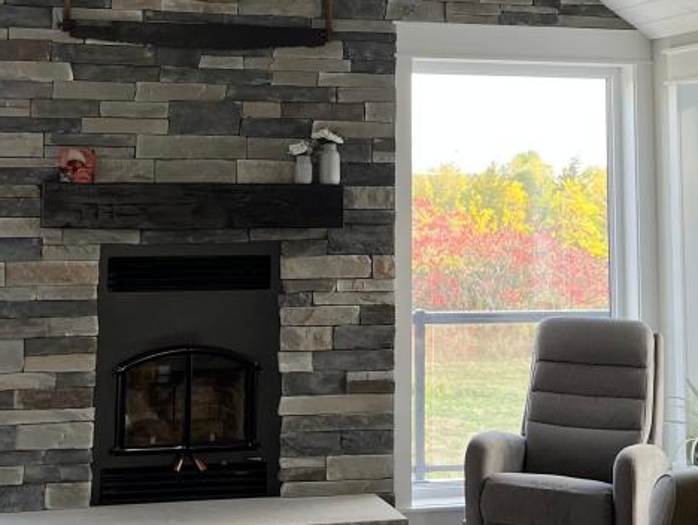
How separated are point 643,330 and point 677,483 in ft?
3.90

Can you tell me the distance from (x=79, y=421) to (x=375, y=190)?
5.72 ft

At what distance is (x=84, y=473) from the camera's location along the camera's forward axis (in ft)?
16.3

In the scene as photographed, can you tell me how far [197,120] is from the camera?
5.16 metres

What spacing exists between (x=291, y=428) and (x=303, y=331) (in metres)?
0.46

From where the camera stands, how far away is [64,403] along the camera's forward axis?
497 centimetres

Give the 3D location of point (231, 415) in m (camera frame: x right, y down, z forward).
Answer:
(-0.55, 0.71, 5.21)

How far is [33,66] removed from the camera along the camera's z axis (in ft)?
16.4

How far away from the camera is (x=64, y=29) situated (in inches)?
197

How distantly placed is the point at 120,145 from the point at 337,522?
195cm

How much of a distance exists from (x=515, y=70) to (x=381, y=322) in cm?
149

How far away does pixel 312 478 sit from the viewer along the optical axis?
5.24 m

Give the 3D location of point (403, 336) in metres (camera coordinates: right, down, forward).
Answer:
(0.27, 0.36, 5.41)

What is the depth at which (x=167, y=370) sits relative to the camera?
5.13 metres

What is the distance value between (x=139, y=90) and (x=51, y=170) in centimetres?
54

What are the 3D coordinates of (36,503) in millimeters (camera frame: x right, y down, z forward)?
(-1377, 1061, 4938)

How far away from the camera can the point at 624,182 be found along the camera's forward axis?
575 centimetres

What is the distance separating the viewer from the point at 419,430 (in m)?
5.55
